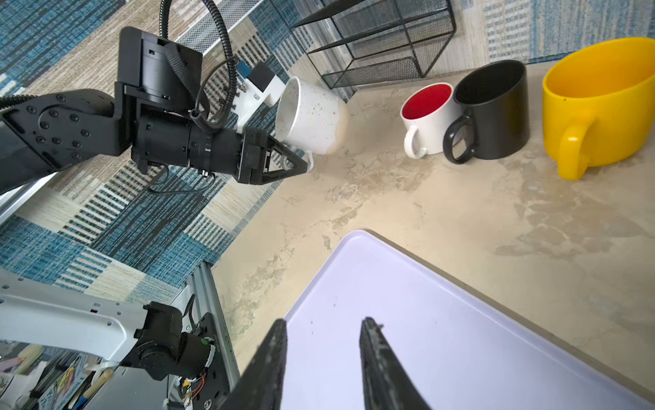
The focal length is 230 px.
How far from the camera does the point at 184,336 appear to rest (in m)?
0.422

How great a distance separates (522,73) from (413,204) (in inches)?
8.06

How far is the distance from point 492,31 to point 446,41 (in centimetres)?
8.3

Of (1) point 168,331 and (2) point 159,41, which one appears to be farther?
(1) point 168,331

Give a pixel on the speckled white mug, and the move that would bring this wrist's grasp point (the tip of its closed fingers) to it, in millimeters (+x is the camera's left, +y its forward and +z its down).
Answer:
(311, 117), offset (15, 215, -156)

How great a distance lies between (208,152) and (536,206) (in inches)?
15.65

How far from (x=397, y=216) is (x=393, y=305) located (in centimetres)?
13.6

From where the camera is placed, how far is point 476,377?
22.1cm

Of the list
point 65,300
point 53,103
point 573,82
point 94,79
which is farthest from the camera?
point 94,79

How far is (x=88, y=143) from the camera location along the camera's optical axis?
0.725 feet

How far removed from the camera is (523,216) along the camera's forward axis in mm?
278

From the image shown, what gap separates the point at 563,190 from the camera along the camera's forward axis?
0.269 metres

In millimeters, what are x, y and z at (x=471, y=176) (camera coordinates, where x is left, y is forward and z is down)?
(-223, 347, -35)

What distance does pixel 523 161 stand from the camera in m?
0.316

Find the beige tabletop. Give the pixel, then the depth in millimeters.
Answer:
[461,219], 320 millimeters

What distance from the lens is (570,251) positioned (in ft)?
0.770

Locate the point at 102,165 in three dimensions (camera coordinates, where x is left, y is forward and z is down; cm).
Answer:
(51.7, 53.8, -7.9)

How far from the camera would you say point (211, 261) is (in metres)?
0.731
